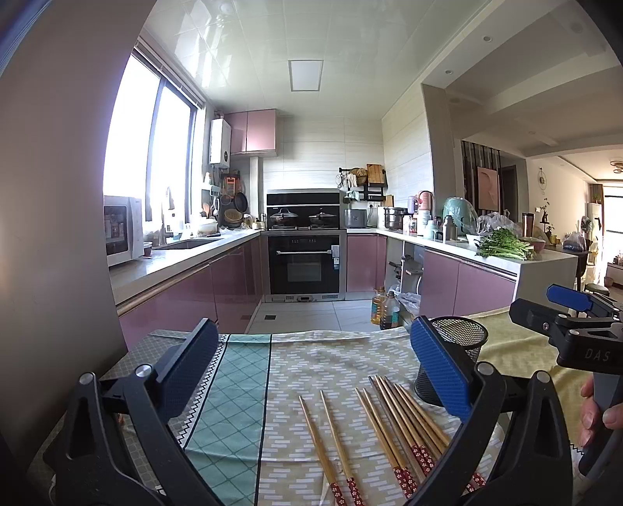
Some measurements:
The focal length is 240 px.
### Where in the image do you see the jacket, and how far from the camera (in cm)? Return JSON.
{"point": null, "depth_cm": null}

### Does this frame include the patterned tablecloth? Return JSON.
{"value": true}

